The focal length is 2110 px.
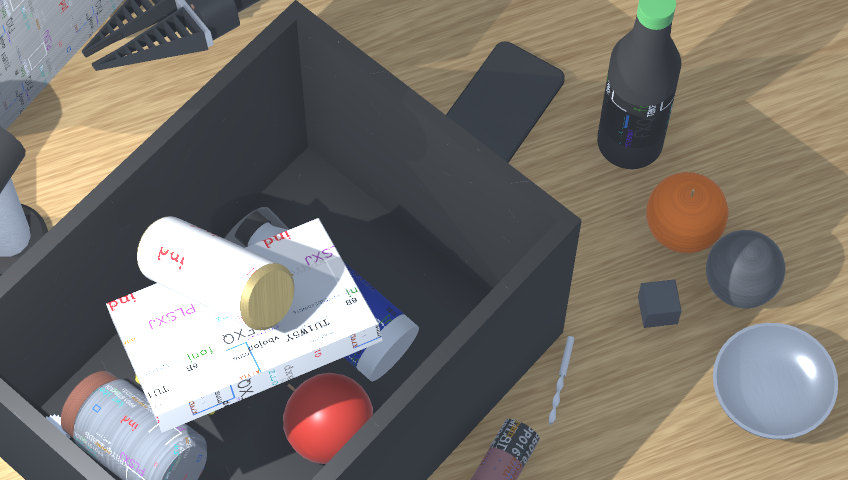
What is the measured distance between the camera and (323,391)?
1.72m

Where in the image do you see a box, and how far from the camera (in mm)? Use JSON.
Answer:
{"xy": [234, 356], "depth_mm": 1614}

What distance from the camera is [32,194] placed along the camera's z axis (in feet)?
6.17

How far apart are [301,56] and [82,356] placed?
31.6 centimetres

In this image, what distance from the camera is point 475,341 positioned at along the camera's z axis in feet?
5.26

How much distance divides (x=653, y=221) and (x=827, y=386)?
0.20 metres

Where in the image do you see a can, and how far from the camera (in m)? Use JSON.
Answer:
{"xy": [216, 273], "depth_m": 1.588}

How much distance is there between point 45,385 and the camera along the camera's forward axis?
1768mm

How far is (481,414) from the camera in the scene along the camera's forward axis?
177.5cm

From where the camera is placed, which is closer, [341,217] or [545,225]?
[545,225]

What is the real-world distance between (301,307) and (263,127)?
215mm

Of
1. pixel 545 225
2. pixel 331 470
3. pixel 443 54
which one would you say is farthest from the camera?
pixel 443 54

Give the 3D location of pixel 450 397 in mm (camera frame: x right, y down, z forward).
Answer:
(21, 123, 1652)

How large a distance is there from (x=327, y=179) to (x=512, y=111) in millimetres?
179

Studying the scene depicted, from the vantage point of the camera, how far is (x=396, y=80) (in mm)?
1680

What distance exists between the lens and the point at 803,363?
180.5 centimetres

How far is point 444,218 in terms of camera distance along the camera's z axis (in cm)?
179.0

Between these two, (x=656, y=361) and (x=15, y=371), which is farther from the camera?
(x=656, y=361)

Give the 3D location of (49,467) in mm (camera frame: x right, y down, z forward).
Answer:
(-287, 174, 1620)
